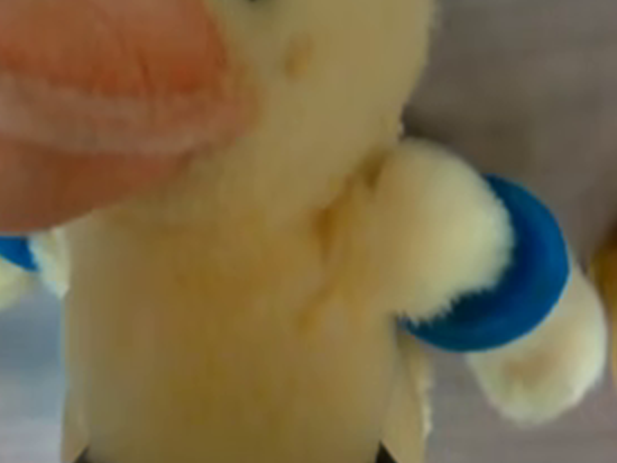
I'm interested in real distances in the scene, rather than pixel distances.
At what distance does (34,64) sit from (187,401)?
0.035m

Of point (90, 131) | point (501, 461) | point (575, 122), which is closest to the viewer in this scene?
point (90, 131)

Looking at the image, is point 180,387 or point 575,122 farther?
point 575,122

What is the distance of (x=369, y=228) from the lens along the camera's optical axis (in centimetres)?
7.8

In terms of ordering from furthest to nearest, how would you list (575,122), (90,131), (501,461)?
(501,461) > (575,122) > (90,131)

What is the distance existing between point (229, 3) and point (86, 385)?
0.132 ft

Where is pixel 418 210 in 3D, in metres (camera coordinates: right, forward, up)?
(0.011, 0.079, 0.002)

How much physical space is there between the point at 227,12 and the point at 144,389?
0.037 metres

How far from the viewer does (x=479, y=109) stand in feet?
0.409

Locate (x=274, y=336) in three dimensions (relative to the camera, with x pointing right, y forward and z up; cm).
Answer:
(-0.4, 7.2, -1.0)

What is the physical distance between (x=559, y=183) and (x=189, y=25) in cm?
8.9

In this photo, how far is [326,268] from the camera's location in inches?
2.96

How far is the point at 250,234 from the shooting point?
0.237ft

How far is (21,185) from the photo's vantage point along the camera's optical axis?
6.1 cm

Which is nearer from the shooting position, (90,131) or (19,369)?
(90,131)

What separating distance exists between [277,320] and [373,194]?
1.7cm

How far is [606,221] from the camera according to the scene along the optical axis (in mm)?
140

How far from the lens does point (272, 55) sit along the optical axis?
0.069 metres

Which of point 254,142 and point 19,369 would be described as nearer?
point 254,142

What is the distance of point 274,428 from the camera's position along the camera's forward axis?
0.236ft

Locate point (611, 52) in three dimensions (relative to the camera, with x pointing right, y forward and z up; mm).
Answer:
(49, 122, 29)

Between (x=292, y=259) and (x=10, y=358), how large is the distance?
95 millimetres

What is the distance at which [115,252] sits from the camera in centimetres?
7.1
